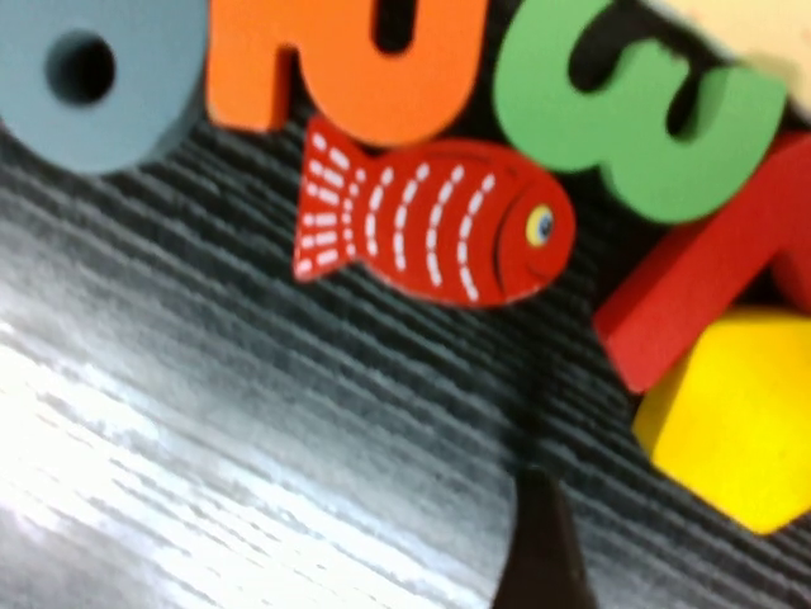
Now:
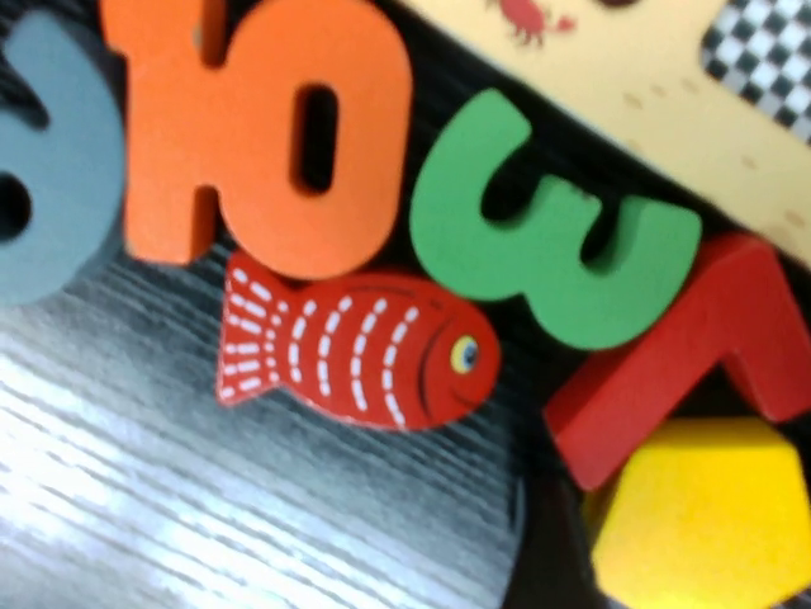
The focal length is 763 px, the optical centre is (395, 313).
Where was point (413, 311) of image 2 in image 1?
[490, 179]
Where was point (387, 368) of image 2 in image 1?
[462, 239]
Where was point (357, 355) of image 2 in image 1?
[433, 226]
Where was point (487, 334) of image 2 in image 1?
[563, 204]
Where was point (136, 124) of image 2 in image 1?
out of view
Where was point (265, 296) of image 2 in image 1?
[343, 163]
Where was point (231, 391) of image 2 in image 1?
[308, 264]
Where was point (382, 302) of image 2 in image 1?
[459, 169]
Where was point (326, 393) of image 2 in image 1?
[401, 267]
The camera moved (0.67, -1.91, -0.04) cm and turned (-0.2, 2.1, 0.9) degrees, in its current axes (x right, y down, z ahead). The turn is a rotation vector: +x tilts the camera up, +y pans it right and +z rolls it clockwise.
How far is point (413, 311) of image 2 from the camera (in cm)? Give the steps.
Same point in image 1: (490, 179)
Lens distortion: small
Without the rotation = (490, 179) rotated by (0.2, -2.1, -0.9) degrees = (460, 176)
Shift in y = 176 − 311 = -135 px
Pixels from centre = 176 − 313 = -137 px
Depth = (focal length × move down − pixels from centre × move ahead) ÷ shift = (763 × (-1.91) − (-137) × (-0.04)) ÷ (-135) = (-1457.33 − 5.48) ÷ (-135) = -1462.81 ÷ (-135) = 10.8 cm
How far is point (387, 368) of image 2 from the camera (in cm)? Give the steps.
Same point in image 1: (462, 239)
Lens distortion: small
Without the rotation = (462, 239) rotated by (0.2, -2.1, -0.9) degrees = (433, 236)
Shift in y = 236 − 368 = -132 px
Pixels from centre = 236 − 313 = -77 px
Depth = (focal length × move down − pixels from centre × move ahead) ÷ shift = (763 × (-1.91) − (-77) × (-0.04)) ÷ (-132) = (-1457.33 − 3.08) ÷ (-132) = -1460.41 ÷ (-132) = 11.1 cm
